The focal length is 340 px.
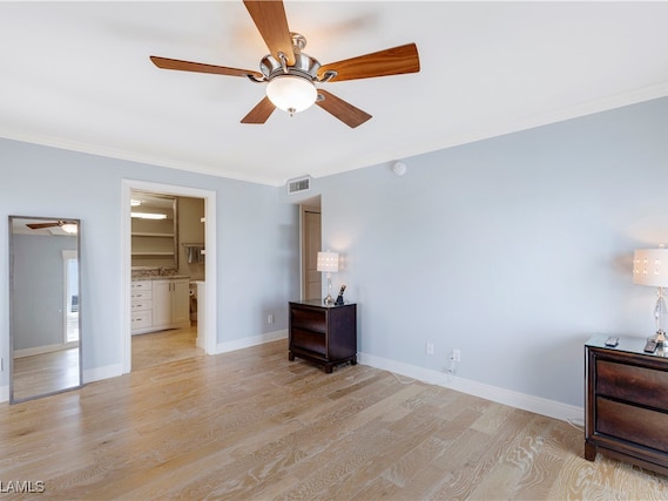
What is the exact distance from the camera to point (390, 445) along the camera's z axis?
2297mm

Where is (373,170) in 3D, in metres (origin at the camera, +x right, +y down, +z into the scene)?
(0.47, -0.93, 3.91)

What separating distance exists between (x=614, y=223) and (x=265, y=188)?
4.07 meters

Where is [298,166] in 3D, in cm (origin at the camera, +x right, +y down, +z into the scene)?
(-44, -107, 428)

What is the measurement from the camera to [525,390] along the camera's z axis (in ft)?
9.19

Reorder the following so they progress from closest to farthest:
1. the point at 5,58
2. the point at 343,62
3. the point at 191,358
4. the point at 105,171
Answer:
the point at 343,62
the point at 5,58
the point at 105,171
the point at 191,358

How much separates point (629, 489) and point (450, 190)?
7.99ft

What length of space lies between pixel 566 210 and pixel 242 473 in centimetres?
293

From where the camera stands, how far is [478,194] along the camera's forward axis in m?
3.09

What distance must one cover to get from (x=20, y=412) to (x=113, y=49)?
116 inches

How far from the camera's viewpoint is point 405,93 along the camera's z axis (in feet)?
7.73

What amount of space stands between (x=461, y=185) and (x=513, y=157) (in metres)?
0.49

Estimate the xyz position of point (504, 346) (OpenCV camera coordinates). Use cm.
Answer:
(149, 84, 293)

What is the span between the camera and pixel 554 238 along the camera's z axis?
2.67 meters

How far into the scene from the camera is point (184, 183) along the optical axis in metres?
4.19

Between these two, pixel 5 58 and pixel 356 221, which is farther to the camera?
pixel 356 221

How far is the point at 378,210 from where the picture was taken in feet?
12.7

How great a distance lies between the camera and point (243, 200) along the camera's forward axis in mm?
4775

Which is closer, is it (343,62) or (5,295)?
(343,62)

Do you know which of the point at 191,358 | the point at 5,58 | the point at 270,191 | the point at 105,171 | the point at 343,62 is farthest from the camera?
the point at 270,191

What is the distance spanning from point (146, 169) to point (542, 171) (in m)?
4.04

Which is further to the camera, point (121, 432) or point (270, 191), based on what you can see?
point (270, 191)

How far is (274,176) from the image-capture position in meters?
4.88
